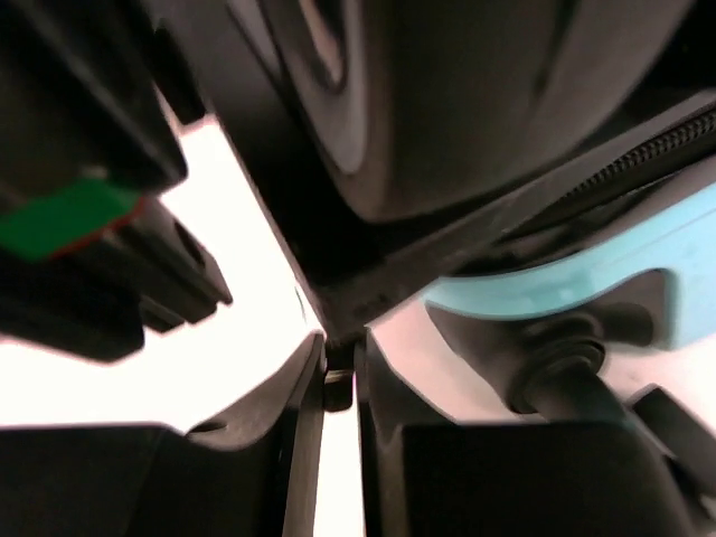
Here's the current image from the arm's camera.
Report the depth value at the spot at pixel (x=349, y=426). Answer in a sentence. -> The estimated depth of the spot at pixel (x=349, y=426) from the camera is 0.233 metres.
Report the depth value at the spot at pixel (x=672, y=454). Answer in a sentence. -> The estimated depth of the spot at pixel (x=672, y=454) from the camera is 0.148 metres.
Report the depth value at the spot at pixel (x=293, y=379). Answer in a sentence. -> The estimated depth of the spot at pixel (x=293, y=379) from the camera is 0.095 metres.
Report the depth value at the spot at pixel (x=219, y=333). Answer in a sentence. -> The estimated depth of the spot at pixel (x=219, y=333) from the camera is 0.332 metres.
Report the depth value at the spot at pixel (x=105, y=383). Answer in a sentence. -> The estimated depth of the spot at pixel (x=105, y=383) from the camera is 0.364 metres.
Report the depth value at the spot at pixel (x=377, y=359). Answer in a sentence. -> The estimated depth of the spot at pixel (x=377, y=359) from the camera is 0.107 metres.
